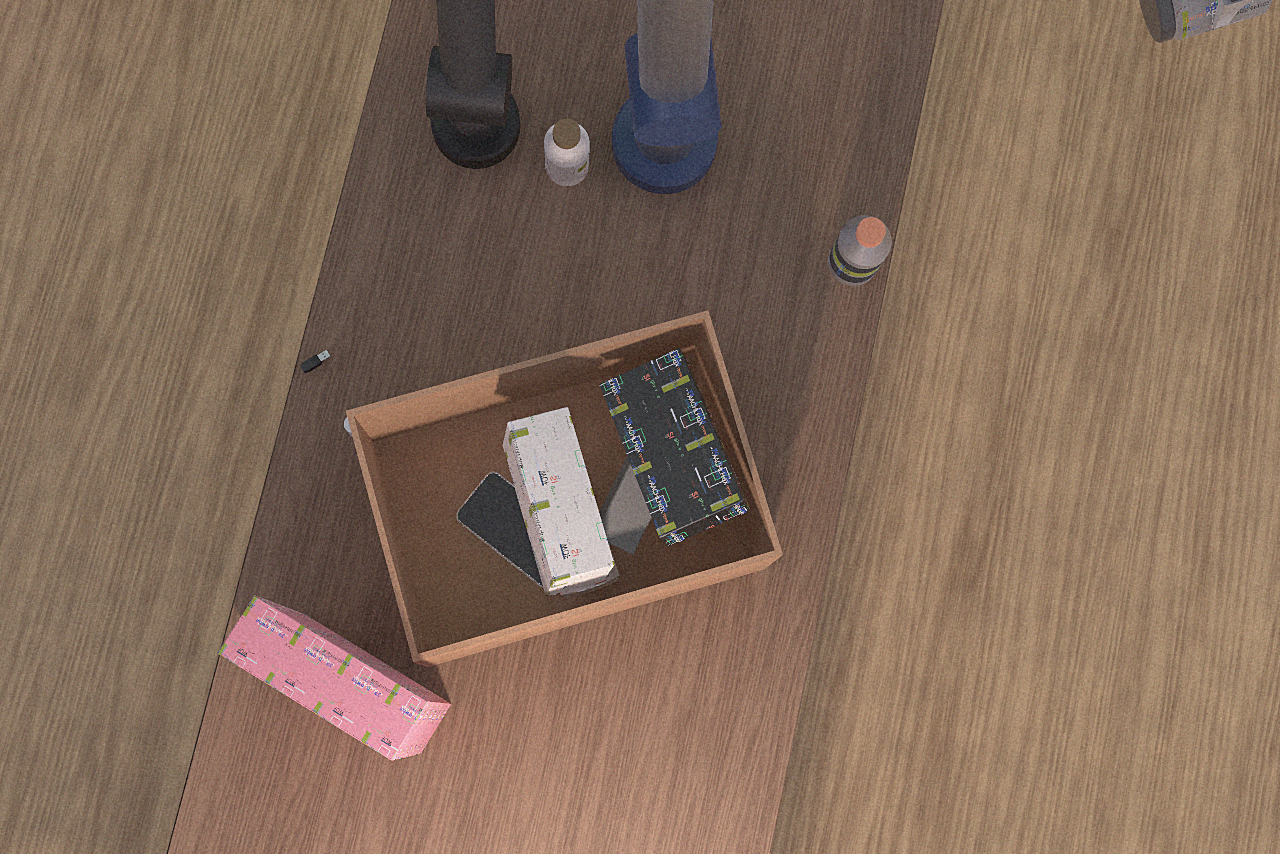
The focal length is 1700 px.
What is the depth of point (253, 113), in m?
2.798
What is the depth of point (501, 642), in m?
1.773
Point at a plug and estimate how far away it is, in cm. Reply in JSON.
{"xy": [314, 361], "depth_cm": 187.1}
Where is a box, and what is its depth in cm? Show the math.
Location: (557, 501)
Opposite edges: (533, 416), (581, 586)
Apparent size = sqrt((581 - 533)**2 + (586 - 416)**2) = 177 px
True size ~ 17.4 cm
Distance = focal length * true size / apparent size = 1700 * 17.4 / 177 = 167.1 cm
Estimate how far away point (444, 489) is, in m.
1.860
